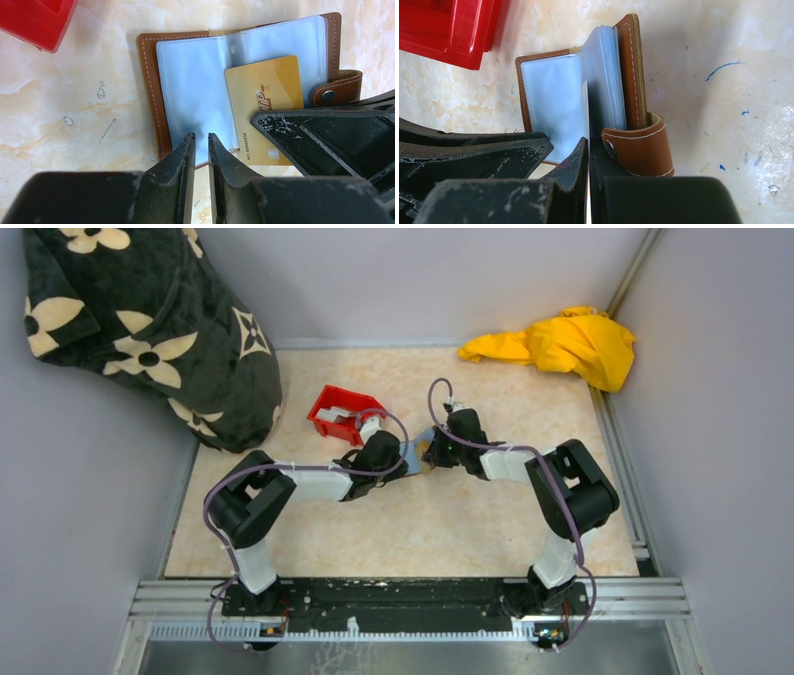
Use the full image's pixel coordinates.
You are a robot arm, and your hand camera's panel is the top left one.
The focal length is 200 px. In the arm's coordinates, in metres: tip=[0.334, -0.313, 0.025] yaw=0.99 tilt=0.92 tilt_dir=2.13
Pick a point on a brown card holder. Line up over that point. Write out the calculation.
Brown card holder: pixel (149, 93)
Where the gripper would land: (194, 136)
Offset right in the image ≈ -0.037 m
Offset up in the image ≈ 0.032 m
Image right, in the arm's axes = (cos(yaw), sin(yaw)) = (cos(0.99), sin(0.99)) = (0.549, 0.836)
Image up, in the arm's axes = (-sin(yaw), cos(yaw)) = (-0.836, 0.549)
Move = offset right × image right + offset up × image up = -0.037 × (0.549, 0.836) + 0.032 × (-0.836, 0.549) = (-0.047, -0.013) m
Goal = tip + move = (0.334, -0.313) + (-0.047, -0.013) = (0.287, -0.326) m
Distance to move = √((-0.047)² + (-0.013)²) = 0.049 m
Lined up to begin with (within 0.02 m)? 0.049 ≥ 0.02, so no
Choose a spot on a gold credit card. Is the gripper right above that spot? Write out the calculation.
Gold credit card: pixel (263, 98)
Where the gripper would land: (194, 136)
Offset right in the image ≈ 0.047 m
Offset up in the image ≈ 0.030 m
Image right, in the arm's axes = (cos(yaw), sin(yaw)) = (cos(0.99), sin(0.99)) = (0.549, 0.836)
Image up, in the arm's axes = (-sin(yaw), cos(yaw)) = (-0.836, 0.549)
Move = offset right × image right + offset up × image up = 0.047 × (0.549, 0.836) + 0.030 × (-0.836, 0.549) = (0.001, 0.056) m
Goal = tip + move = (0.334, -0.313) + (0.001, 0.056) = (0.335, -0.257) m
Distance to move = √(0.001² + 0.056²) = 0.056 m
Lined up (within 0.02 m)? 0.056 ≥ 0.02, so no
